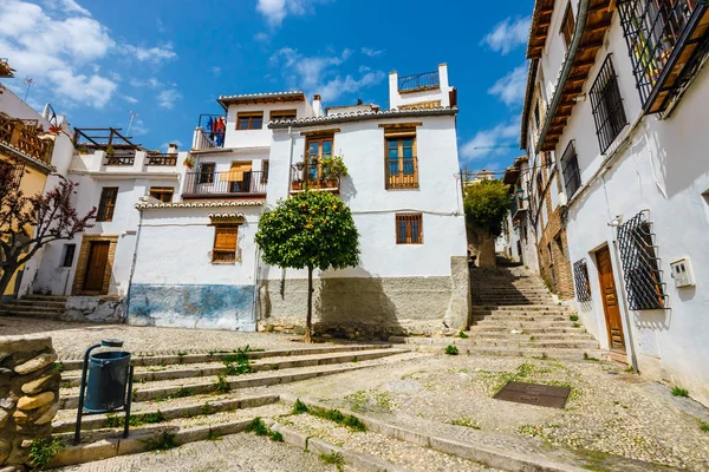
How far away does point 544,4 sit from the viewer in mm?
9078

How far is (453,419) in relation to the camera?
391 cm

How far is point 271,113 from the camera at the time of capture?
57.0 ft

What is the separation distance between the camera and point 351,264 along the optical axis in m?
9.88

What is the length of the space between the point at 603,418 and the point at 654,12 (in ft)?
18.3

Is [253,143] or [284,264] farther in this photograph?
[253,143]

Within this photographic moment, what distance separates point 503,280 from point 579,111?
7.34m

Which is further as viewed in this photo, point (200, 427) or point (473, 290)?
point (473, 290)

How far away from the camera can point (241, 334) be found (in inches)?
382

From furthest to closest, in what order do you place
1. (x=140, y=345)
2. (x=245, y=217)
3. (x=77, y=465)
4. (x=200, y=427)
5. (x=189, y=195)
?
(x=189, y=195) > (x=245, y=217) > (x=140, y=345) > (x=200, y=427) > (x=77, y=465)

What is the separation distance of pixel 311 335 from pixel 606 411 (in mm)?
6880

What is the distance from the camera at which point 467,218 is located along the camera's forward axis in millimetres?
19859

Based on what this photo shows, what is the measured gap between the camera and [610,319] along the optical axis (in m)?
7.09

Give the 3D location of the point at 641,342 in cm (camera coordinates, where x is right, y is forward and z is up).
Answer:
(503, 569, -188)

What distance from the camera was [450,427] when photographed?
3.61 meters

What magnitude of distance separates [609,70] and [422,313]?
7.20 meters

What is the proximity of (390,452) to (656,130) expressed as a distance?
568 centimetres

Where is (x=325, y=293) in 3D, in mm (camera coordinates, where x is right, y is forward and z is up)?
(-941, 10523, -1862)

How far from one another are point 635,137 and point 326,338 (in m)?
8.41

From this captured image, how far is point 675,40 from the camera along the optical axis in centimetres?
395

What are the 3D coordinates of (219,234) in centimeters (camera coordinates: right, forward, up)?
(-489, 1170, 6)

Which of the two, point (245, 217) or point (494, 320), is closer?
point (494, 320)

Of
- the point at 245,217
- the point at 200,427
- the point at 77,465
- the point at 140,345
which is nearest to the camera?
the point at 77,465
